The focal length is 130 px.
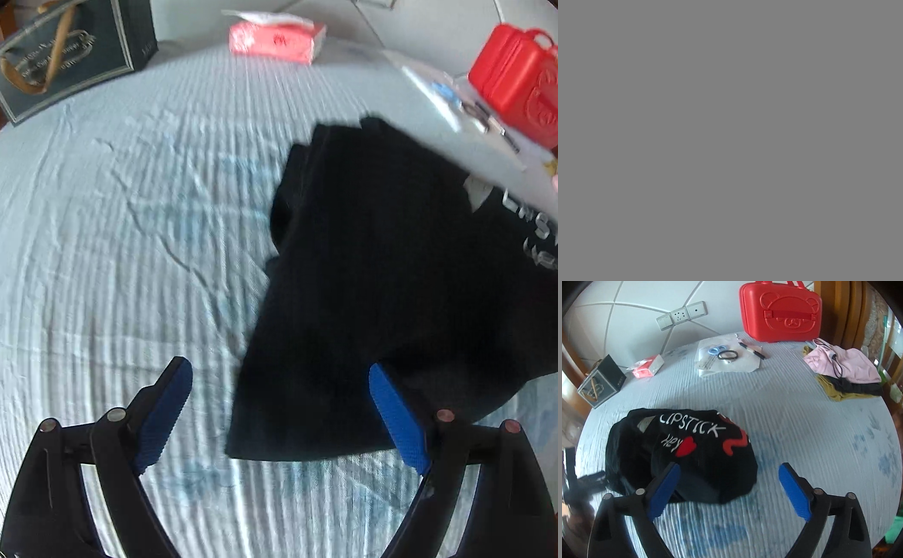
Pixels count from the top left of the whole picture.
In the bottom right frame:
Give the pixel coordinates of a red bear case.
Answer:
(780, 309)

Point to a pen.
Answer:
(752, 351)

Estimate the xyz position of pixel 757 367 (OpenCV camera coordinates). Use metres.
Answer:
(0.069, -0.143, 0.341)

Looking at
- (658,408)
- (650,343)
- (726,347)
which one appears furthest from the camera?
(650,343)

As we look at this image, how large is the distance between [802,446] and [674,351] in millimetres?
593

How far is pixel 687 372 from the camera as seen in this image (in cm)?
38.4

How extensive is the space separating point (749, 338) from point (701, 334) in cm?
30.4

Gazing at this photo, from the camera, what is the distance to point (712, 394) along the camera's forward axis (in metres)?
0.312

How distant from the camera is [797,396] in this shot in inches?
10.86

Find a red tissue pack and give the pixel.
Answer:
[646, 367]

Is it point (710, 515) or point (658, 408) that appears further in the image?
point (658, 408)

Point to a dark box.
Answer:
(601,382)

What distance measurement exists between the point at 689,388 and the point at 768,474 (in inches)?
11.13

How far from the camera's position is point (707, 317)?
1.685 feet

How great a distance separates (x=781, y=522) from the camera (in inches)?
6.08

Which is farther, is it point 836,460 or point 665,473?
point 836,460

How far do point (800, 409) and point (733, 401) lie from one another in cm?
14.8

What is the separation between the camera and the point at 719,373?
0.350 metres

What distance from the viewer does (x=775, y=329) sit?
1.151 feet

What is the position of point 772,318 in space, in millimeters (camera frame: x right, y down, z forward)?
(124, -317, 313)

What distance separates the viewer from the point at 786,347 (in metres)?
0.389
